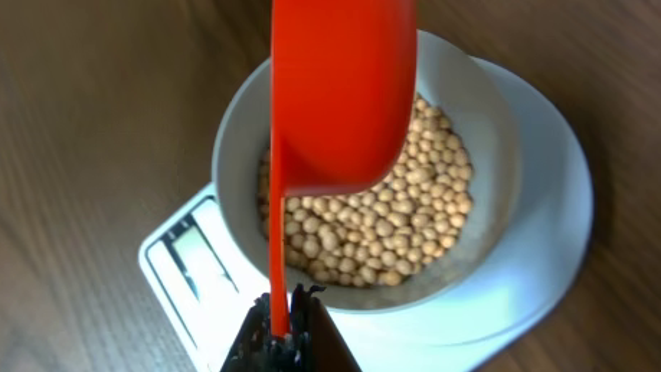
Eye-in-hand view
Query: Compute the depth difference, the spot at (118,114) minus the spot at (290,95). In cm, please. Answer in a sentence.
Result: Along the depth axis, the spot at (118,114) lies beyond the spot at (290,95) by 21.9 centimetres.
Query: Could you estimate how far the spot at (2,309) is from the camera (cm)? Answer in a sentence.
Result: The distance between the lens and the spot at (2,309) is 28.3 centimetres.
Query: which of the spot at (316,163) and the spot at (81,150) does the camera see from farther away
Answer in a sentence.
Result: Seen from the camera, of the spot at (316,163) and the spot at (81,150) the further one is the spot at (81,150).
Query: If you stretched a string from the spot at (316,163) straight to the spot at (523,61), how long would it be (cm)? Answer in a sentence.
Result: As the crow flies, the spot at (316,163) to the spot at (523,61) is 22.0 centimetres.
Query: Camera-to-spot at (523,61) range (cm)? Answer in a sentence.
Result: The spot at (523,61) appears at a camera distance of 27.5 centimetres.
Query: Let me know the depth of the spot at (143,84). In cm, please. Answer in a sentence.
Result: The distance from the camera to the spot at (143,84) is 31.0 centimetres.
Query: What is the true 3D distance from the spot at (290,95) to the spot at (143,84) (cm)? Answer in a sentence.
Result: In the real scene, the spot at (290,95) and the spot at (143,84) are separated by 25.9 centimetres, point to point.
